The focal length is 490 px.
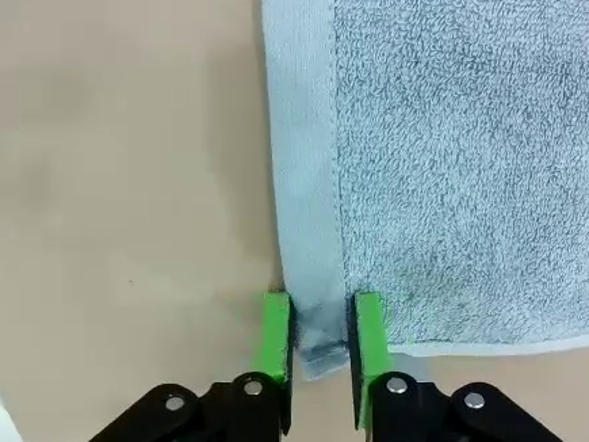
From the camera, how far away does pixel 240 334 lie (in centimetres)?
16.4

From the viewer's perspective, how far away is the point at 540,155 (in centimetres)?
13.1

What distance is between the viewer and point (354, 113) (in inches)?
5.11

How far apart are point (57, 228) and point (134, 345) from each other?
51mm

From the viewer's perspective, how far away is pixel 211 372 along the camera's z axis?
173mm

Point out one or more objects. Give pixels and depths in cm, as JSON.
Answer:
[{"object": "towel", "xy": [517, 101], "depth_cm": 12.5}]

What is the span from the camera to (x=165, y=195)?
143 mm

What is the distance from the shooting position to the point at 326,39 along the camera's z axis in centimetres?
12.2

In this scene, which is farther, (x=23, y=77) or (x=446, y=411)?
(x=23, y=77)

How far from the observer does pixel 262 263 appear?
152 mm

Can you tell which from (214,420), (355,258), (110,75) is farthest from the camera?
(355,258)

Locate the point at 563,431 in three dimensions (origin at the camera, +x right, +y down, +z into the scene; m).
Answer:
(0.119, 0.095, 0.182)

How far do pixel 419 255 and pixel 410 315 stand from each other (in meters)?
0.023

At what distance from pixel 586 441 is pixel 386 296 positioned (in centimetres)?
13.8

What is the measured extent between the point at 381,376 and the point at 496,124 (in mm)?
75

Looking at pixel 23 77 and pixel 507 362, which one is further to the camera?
pixel 507 362

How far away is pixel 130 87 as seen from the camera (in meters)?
0.130

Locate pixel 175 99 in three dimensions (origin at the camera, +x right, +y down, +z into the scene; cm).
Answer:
(-3.3, -3.3, 13.1)
